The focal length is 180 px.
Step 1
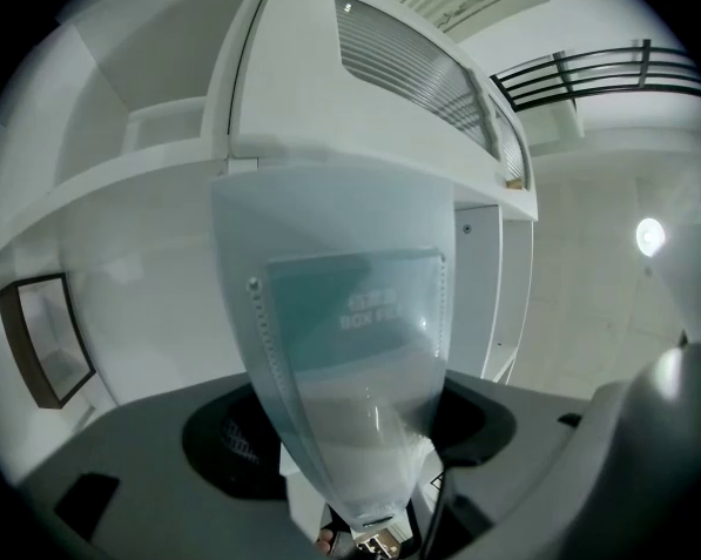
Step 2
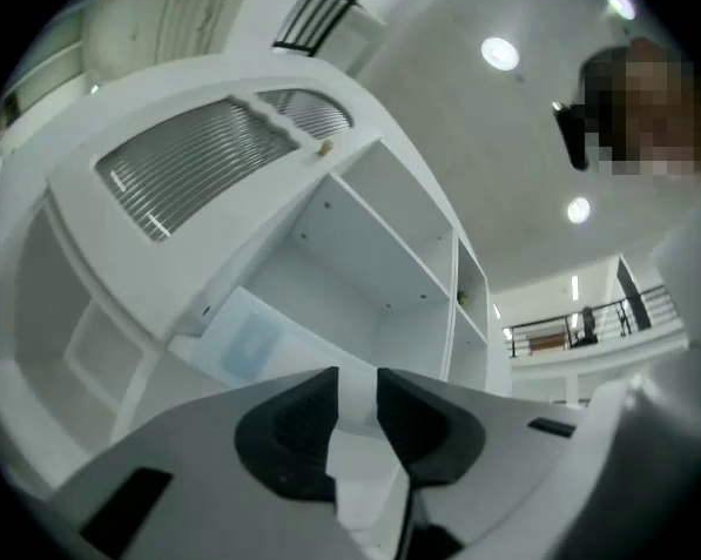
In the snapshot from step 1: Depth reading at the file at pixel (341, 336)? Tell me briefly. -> Depth: 2.7 inches.
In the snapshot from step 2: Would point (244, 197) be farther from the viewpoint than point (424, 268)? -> No
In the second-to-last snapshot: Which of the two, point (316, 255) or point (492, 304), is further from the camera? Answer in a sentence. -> That's point (492, 304).
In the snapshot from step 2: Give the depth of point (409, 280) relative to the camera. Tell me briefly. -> Somewhere near 15.5 inches.
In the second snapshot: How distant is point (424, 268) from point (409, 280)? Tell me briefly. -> Around 2.2 inches, point to point.
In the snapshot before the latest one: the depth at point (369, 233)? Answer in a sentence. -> Its depth is about 2.6 inches.
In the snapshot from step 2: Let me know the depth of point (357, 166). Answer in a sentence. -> Its depth is about 19.4 inches.
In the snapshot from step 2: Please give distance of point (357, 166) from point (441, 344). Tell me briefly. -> About 21.3 inches.
